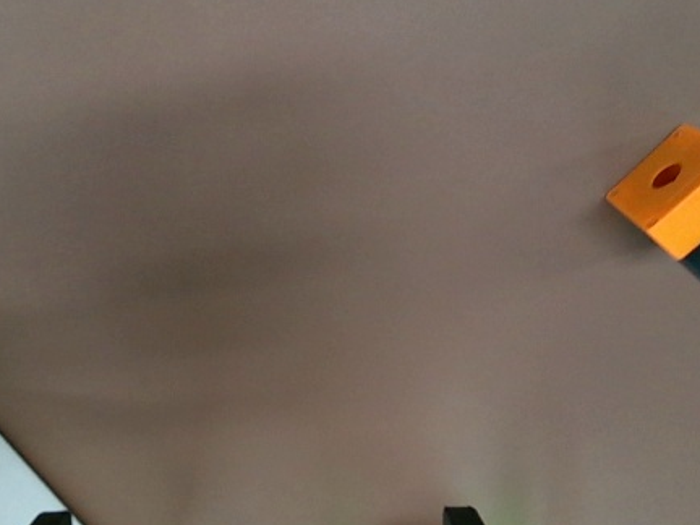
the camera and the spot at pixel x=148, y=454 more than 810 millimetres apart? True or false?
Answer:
false
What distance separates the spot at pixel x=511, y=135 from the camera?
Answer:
Its depth is about 472 millimetres.
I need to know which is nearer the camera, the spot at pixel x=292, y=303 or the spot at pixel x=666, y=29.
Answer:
Closer: the spot at pixel x=666, y=29
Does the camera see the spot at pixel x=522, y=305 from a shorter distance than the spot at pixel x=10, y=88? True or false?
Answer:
false
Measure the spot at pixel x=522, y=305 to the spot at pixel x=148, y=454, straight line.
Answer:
Just about 378 millimetres.
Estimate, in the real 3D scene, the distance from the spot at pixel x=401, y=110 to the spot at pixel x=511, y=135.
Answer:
~83 millimetres
